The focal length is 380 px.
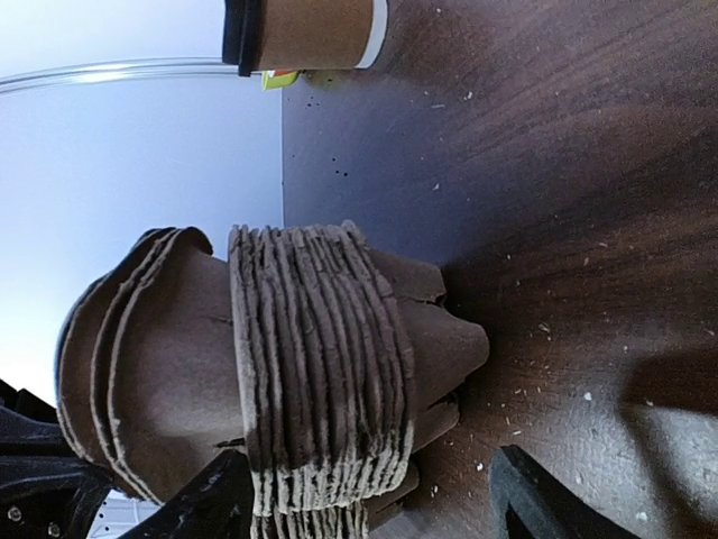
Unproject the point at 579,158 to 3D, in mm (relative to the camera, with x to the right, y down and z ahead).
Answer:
(65, -32, 99)

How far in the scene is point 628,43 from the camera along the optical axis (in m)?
0.07

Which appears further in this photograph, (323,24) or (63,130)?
(63,130)

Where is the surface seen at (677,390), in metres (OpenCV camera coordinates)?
(0.078, 0.031, 0.069)

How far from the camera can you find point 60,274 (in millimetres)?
552

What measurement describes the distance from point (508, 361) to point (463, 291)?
0.126 ft

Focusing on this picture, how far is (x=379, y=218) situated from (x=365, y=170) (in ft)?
0.14

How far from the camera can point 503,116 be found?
129 mm

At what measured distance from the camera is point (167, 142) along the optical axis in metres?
0.64

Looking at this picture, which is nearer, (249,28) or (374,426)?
(374,426)

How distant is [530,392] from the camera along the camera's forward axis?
0.402 feet

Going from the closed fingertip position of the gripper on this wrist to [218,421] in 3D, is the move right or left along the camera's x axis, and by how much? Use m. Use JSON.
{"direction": "left", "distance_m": 0.045}

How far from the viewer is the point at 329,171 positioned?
355mm

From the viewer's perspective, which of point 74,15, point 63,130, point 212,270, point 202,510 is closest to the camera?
point 202,510

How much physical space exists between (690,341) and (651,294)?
0.65 inches

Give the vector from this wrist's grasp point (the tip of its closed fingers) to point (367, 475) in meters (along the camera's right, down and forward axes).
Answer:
(0.000, 0.016, 0.024)

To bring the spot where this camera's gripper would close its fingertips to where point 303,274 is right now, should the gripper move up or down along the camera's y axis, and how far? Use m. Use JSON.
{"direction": "up", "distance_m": 0.052}

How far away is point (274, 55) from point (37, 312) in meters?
0.68

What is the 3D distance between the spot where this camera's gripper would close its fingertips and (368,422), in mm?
19

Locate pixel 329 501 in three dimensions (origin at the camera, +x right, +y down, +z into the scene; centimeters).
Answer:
(-1.2, 8.4, 11.8)

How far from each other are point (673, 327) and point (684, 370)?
0.01 m

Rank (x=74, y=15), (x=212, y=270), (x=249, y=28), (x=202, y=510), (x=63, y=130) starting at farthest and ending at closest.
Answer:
1. (x=63, y=130)
2. (x=74, y=15)
3. (x=249, y=28)
4. (x=212, y=270)
5. (x=202, y=510)

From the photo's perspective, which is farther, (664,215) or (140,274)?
(140,274)

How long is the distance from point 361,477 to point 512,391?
0.06m

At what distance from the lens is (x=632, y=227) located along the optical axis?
0.274 ft

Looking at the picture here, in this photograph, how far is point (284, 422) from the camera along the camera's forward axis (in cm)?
10.1

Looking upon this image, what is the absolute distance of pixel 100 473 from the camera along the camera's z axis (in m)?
0.10
